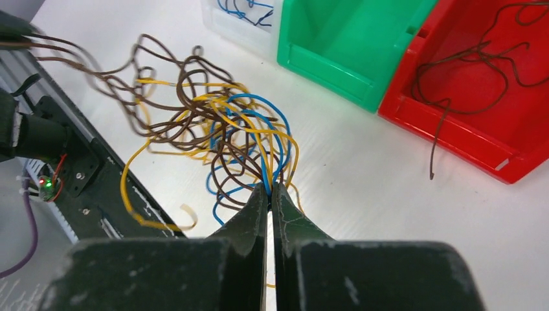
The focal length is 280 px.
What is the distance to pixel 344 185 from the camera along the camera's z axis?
288 millimetres

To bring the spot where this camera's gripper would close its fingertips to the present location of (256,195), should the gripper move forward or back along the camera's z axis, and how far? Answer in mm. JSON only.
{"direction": "back", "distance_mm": 28}

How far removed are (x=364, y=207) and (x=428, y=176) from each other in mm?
66

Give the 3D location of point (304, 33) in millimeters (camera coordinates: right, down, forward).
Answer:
(33, -131, 296)

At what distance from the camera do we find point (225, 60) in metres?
0.368

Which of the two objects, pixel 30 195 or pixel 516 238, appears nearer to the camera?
pixel 516 238

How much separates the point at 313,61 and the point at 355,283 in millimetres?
271

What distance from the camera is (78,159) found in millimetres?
415

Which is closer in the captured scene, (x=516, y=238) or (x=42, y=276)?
(x=516, y=238)

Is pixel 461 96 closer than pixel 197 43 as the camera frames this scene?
Yes

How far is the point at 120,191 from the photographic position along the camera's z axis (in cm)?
38.7

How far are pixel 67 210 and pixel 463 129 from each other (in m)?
0.505

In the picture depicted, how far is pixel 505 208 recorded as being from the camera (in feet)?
0.784

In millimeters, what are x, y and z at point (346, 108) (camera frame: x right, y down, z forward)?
(79, -52, 302)

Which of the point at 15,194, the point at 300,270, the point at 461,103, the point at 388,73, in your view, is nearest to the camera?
the point at 300,270

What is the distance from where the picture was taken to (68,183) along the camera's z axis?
16.37 inches

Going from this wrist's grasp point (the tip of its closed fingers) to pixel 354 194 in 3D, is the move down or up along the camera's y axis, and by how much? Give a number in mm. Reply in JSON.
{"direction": "down", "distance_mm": 22}

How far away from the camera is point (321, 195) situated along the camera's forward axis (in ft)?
0.966

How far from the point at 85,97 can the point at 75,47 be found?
104 millimetres

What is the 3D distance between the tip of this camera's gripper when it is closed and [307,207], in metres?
0.157

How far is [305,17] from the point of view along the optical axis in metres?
0.281

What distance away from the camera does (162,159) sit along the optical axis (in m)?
0.375

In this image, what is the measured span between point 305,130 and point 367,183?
8.7 cm

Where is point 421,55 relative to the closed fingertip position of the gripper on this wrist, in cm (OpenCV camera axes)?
(11.8, -9.6, 6.9)

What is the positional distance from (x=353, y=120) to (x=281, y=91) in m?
0.092

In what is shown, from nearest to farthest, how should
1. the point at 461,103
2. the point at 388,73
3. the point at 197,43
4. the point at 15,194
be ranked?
the point at 388,73 < the point at 461,103 < the point at 197,43 < the point at 15,194

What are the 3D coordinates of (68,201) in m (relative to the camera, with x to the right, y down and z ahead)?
(-0.304, 0.066, 0.413)
